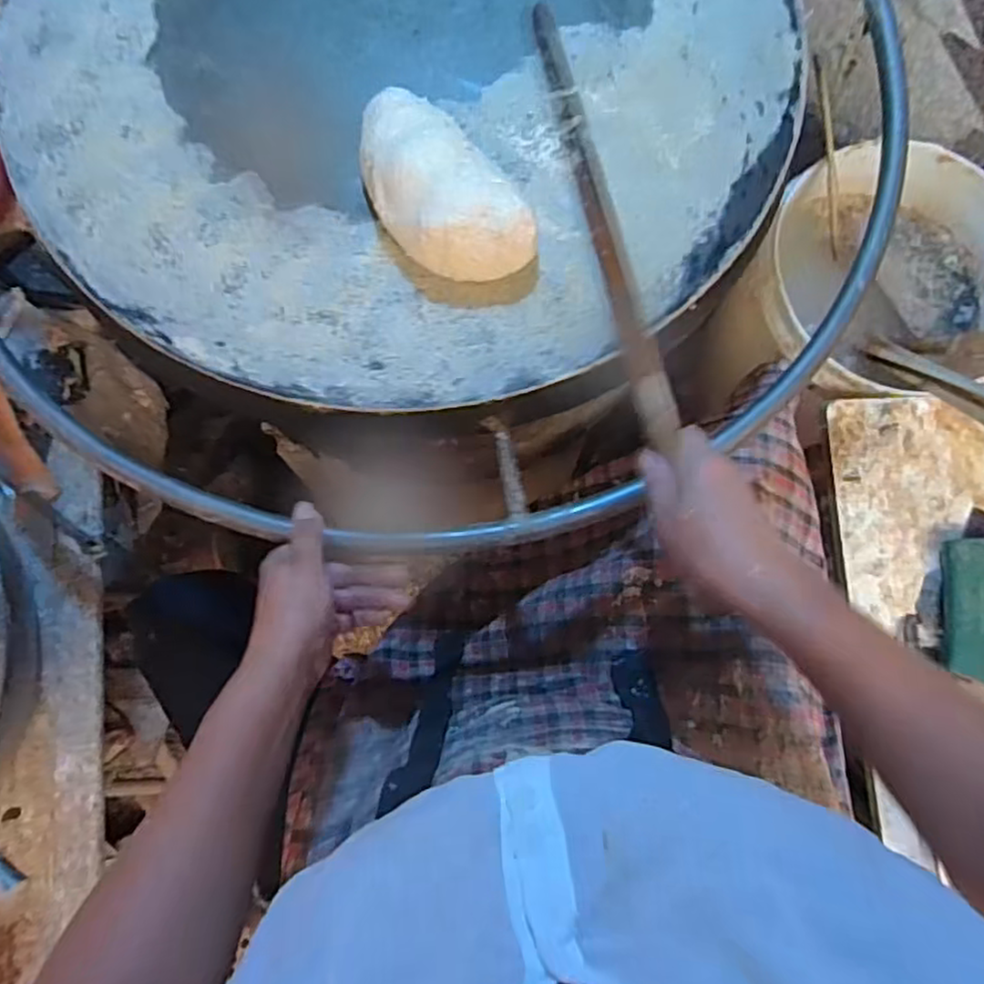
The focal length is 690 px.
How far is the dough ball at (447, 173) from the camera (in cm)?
49.1
